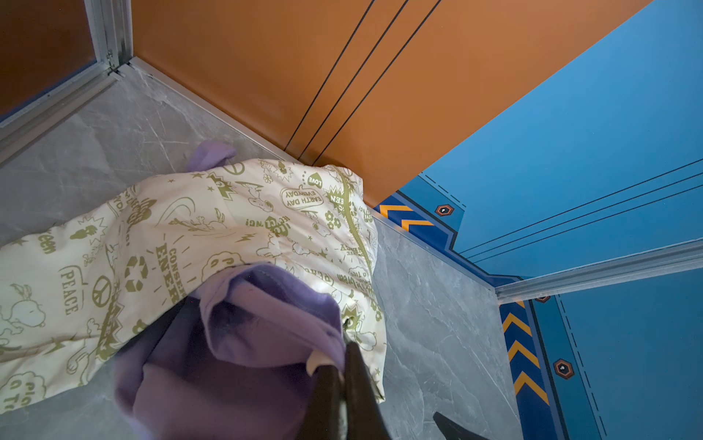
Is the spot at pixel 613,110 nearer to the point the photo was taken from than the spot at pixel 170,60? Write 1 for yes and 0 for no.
1

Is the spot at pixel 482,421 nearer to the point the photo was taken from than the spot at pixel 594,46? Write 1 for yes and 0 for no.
0

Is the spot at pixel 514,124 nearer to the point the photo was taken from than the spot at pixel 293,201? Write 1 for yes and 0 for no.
0

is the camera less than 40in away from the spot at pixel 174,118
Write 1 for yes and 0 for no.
1

